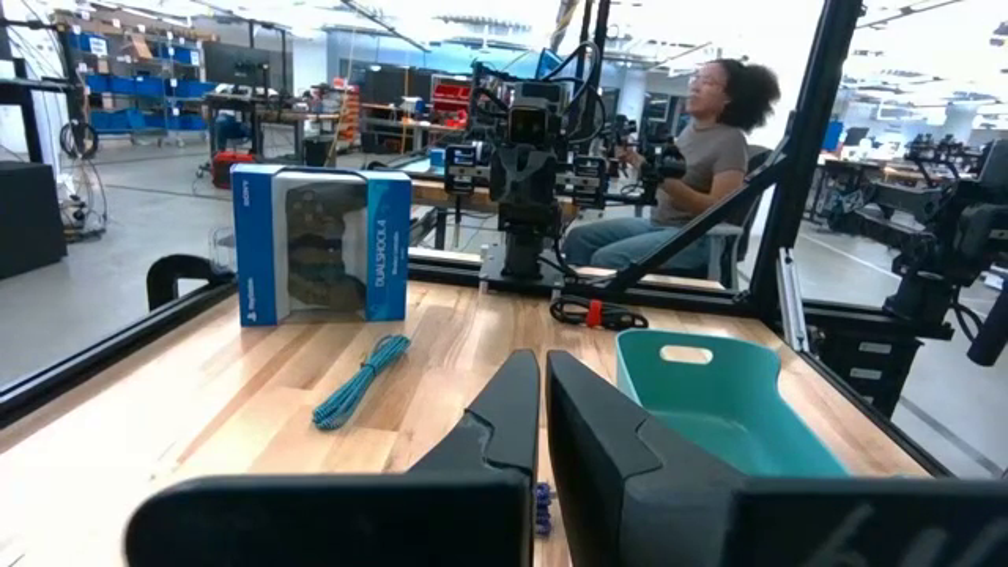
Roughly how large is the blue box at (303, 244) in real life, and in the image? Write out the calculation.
Actual size ~ 17.5 cm
Opposite edges: (237, 244), (408, 244)
Size in the image = 408 - 237 = 171 px
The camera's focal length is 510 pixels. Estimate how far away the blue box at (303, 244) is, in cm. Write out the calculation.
Depth = focal length * actual size / size in the image = 510 * 17.5 / 171 = 52.2 cm
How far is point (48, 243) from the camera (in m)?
2.58
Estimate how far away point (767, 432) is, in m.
0.42
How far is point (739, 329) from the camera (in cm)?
68.6
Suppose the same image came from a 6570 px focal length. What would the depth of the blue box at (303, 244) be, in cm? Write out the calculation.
Depth = focal length * actual size / size in the image = 6570 * 17.5 / 171 = 672.4 cm
